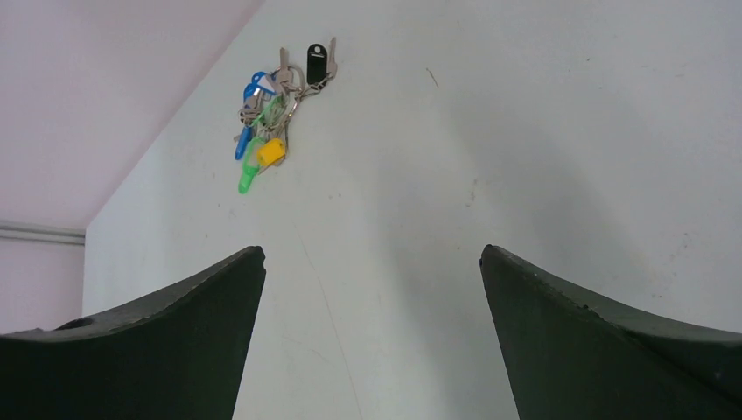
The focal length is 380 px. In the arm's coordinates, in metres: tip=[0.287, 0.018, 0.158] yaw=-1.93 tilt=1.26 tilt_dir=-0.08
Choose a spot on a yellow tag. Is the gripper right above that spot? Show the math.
Yellow tag: pixel (271, 152)
Going straight down, the gripper lands at: (509, 280)
Error right in the picture ≈ -0.254 m
Error up in the picture ≈ 0.159 m
Picture right, in the arm's axes = (cos(yaw), sin(yaw)) = (cos(-1.93), sin(-1.93)) = (-0.352, -0.936)
Picture up, in the arm's axes = (-sin(yaw), cos(yaw)) = (0.936, -0.352)
Move = error right · picture right + error up · picture up = -0.254 · (-0.352, -0.936) + 0.159 · (0.936, -0.352) = (0.238, 0.182) m
New position = tip + move = (0.287, 0.018) + (0.238, 0.182) = (0.525, 0.200) m
Distance to move = √(0.238² + 0.182²) = 0.300 m
Lined up (within 0.02 m)? 0.300 ≥ 0.02, so no
